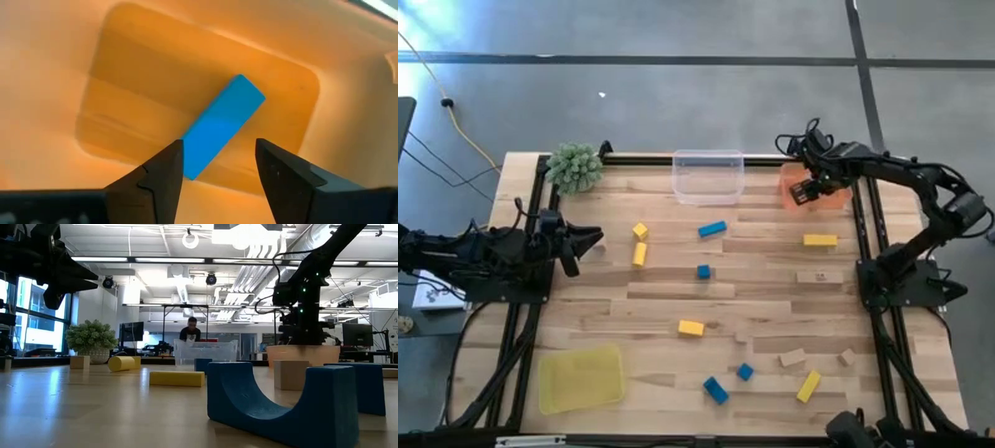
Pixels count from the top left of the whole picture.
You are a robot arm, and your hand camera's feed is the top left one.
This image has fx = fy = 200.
Could you work out how far sideways the hand must move to line up with the orange tray near [125, 74]? No need to be exact. 0.07 metres left
Would the jaws have to travel up or down in the wrist-cam image to be aimed directly at the orange tray near [125, 74]? up
How much does the wrist need to advance for the fingertips to be even with the blue block near [221, 124]? No need to be exact. 0.03 metres
Robot self-check: advance 0.02 metres in gripper direction; still short of the orange tray near [125, 74]? True or false? true
